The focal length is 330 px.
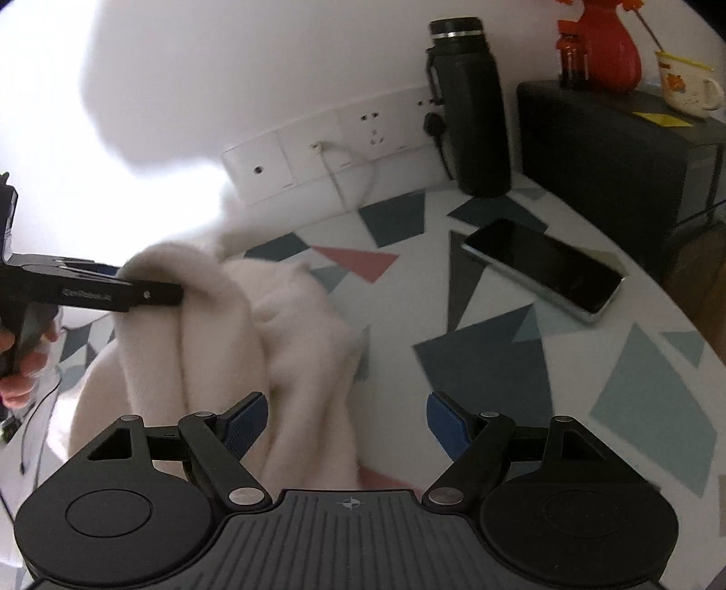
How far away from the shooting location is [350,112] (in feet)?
1.360

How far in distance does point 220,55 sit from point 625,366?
0.566 meters

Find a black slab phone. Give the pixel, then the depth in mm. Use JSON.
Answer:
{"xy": [542, 267], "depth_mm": 296}

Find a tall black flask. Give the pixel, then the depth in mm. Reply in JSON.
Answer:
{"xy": [471, 104], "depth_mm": 348}

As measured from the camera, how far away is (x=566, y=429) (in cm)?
7.4

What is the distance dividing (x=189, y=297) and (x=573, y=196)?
0.452 m

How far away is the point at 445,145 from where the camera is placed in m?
0.456

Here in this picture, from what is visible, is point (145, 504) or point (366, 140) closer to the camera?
point (145, 504)

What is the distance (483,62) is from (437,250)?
0.824 feet

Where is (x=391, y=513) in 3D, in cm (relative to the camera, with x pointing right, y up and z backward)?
(0.8, -3.6, -5.3)

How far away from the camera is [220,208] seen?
0.473 metres

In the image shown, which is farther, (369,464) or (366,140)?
(366,140)

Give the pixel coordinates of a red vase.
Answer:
(612,55)

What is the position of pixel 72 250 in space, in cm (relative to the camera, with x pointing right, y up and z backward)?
(-49.4, 11.3, -45.1)

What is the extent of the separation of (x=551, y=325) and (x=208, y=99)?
0.488m

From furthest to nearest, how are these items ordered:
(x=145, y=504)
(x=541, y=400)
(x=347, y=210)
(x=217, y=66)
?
(x=347, y=210) → (x=217, y=66) → (x=541, y=400) → (x=145, y=504)

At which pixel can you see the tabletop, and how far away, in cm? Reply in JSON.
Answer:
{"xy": [522, 363], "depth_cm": 24.5}

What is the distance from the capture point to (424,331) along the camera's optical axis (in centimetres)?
29.8

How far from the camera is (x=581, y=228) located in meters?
0.332

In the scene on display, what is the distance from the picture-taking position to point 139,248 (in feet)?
1.585

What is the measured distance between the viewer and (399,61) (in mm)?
372
